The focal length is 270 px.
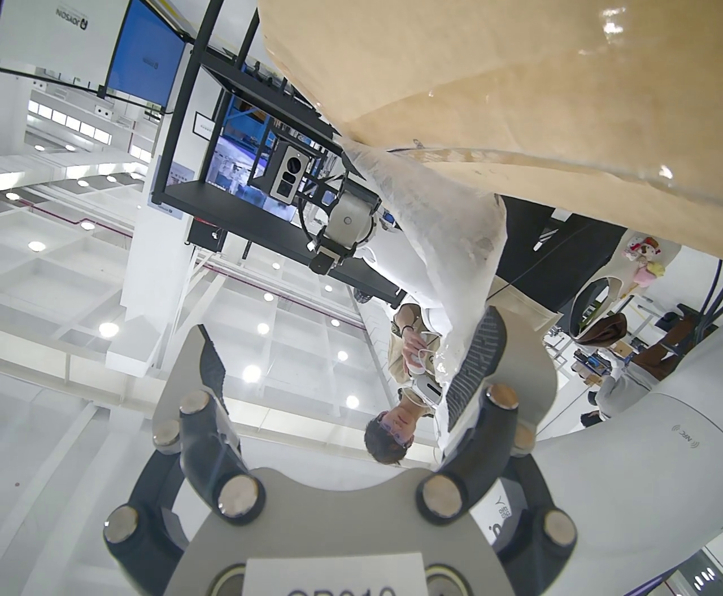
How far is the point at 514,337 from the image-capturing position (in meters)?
0.09

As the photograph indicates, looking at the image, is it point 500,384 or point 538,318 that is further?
point 538,318

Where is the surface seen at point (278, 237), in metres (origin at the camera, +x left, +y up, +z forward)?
(0.213, 0.168, 0.781)

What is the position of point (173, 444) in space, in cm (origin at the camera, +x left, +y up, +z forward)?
(4.9, -4.0, 7.3)

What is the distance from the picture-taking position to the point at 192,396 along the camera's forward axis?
7.9 centimetres

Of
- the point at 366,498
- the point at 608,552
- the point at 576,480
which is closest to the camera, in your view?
the point at 366,498

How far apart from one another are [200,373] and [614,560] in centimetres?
52.3

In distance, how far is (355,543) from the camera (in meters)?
0.05

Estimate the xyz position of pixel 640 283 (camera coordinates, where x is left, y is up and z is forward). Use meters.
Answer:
(-1.302, 0.067, 1.124)

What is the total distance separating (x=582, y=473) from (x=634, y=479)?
0.07m

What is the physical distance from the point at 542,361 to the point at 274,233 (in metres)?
0.80

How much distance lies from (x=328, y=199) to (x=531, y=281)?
0.74 metres

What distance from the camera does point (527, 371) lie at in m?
0.08

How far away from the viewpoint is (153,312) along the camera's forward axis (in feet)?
12.19

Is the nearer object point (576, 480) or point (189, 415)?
point (189, 415)

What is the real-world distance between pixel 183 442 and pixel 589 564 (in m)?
0.51

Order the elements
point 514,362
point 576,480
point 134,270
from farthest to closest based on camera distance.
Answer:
point 134,270 → point 576,480 → point 514,362

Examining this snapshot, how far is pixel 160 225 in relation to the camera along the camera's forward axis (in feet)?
10.55

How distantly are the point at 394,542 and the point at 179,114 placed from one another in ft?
2.70

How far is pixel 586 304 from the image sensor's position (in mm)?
1288

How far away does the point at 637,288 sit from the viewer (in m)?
1.15

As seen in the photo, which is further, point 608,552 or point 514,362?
point 608,552

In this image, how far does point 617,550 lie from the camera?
29.5 cm
